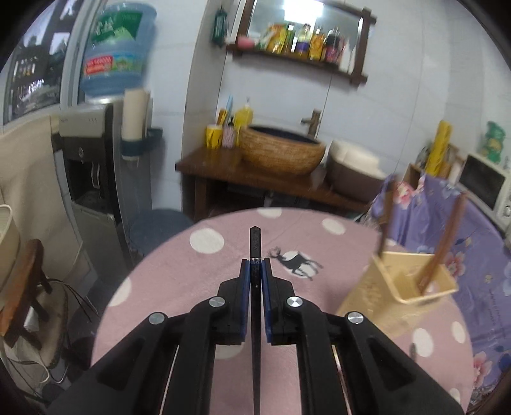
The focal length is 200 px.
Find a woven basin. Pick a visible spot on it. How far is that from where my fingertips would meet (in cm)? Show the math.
Where the fingertips would meet: pixel (255, 265), depth ≈ 13.1 cm
Woven basin: pixel (272, 149), depth ≈ 67.3 cm
Forward = object depth − fingertip depth = 67.3 − 13.1 = 54.2 cm
Right of the fingertips ≈ 5.9 cm
Down from the fingertips ≈ -26.8 cm
Total distance = √(forward² + right² + down²) = √(54.2² + 5.9² + (-26.8)²) = 60.8 cm
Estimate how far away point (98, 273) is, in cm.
82.3
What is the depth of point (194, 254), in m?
0.34
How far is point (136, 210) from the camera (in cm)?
75.8
